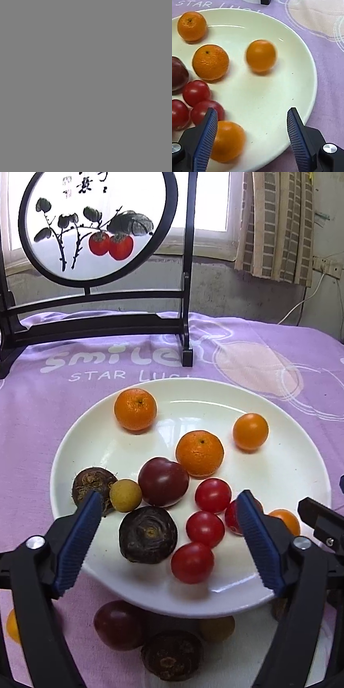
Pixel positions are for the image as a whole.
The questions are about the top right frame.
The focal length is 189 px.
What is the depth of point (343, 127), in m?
0.179
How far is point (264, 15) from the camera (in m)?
0.272
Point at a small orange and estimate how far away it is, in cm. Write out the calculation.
Location: (261, 56)
Edges: (259, 74), (262, 39)
Size in pixels = sqrt((262 - 259)**2 + (74 - 39)**2) = 35 px
Real size ~ 4.1 cm
Depth = focal length * real size / size in pixels = 189 * 4.1 / 35 = 22.1 cm
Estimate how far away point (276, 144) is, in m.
0.145
